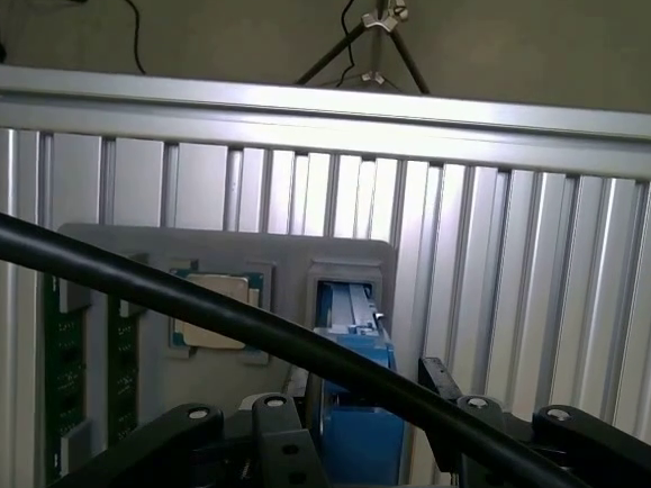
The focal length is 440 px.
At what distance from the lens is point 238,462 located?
9.8 centimetres

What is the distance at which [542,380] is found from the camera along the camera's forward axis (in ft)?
0.861

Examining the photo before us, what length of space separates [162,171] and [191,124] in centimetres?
3.3

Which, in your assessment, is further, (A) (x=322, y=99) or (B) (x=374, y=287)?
(A) (x=322, y=99)

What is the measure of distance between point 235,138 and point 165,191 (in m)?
0.054

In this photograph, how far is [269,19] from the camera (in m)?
1.094

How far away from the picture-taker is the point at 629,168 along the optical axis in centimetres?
25.3

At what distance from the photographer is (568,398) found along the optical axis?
26.2cm

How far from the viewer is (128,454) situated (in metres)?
0.084

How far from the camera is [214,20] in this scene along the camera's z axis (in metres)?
1.101

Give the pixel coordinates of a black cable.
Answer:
(143,286)

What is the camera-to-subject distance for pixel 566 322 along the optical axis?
0.852 ft

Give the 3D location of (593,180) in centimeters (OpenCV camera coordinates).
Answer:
(15.6, -3.7, 25.5)

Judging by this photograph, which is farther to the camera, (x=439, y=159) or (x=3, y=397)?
(x=3, y=397)

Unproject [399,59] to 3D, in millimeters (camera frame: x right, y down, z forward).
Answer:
(171, -425, 1022)

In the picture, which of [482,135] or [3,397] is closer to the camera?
[482,135]

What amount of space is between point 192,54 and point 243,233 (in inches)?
39.38

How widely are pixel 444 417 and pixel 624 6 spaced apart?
1333 mm
